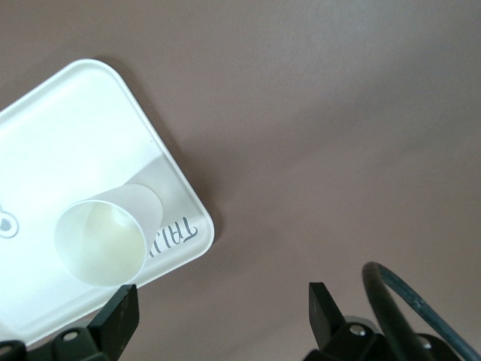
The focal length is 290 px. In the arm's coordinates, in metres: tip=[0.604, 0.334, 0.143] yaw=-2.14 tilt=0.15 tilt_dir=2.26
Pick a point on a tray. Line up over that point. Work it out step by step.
Tray: pixel (67, 135)
Going straight down, the gripper lands at: (236, 202)
Gap right in the picture ≈ -0.168 m
Gap up in the picture ≈ 0.072 m
Picture right, in the arm's axes = (cos(yaw), sin(yaw)) = (cos(-2.14), sin(-2.14)) = (-0.539, -0.842)
Picture up, in the arm's axes = (-sin(yaw), cos(yaw)) = (0.842, -0.539)
Move = gap right × picture right + gap up × picture up = -0.168 × (-0.539, -0.842) + 0.072 × (0.842, -0.539) = (0.151, 0.103) m
Target = tip + move = (0.604, 0.334) + (0.151, 0.103) = (0.755, 0.437) m
Distance to move = √(0.151² + 0.103²) = 0.183 m
Lined up before moving (within 0.02 m)? 0.183 ≥ 0.02, so no
